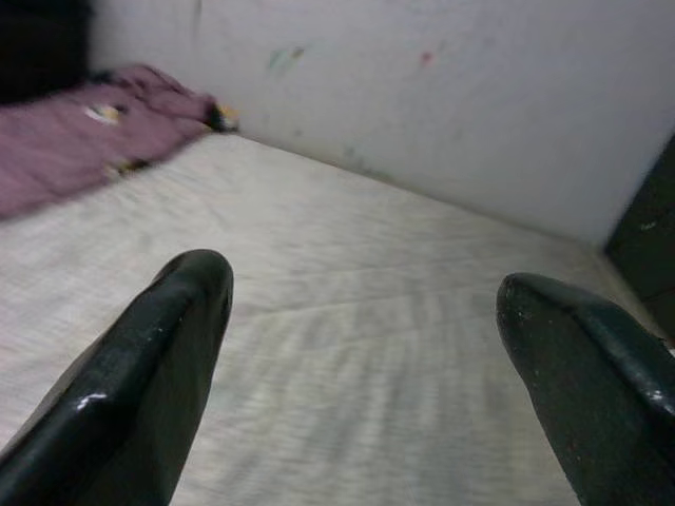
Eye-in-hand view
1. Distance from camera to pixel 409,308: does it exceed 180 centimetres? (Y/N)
N.
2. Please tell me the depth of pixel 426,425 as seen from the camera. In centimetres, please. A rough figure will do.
Seen from the camera, pixel 426,425 lies at a depth of 59 centimetres.
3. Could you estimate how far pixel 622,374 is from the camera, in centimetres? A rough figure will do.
Seen from the camera, pixel 622,374 lies at a depth of 6 centimetres.
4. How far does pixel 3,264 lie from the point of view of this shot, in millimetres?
Measured from the camera, pixel 3,264 is 667 millimetres away.
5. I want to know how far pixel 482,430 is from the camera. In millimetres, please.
Pixel 482,430 lies at roughly 608 millimetres from the camera.
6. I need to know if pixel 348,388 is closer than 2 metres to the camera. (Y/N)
Y.
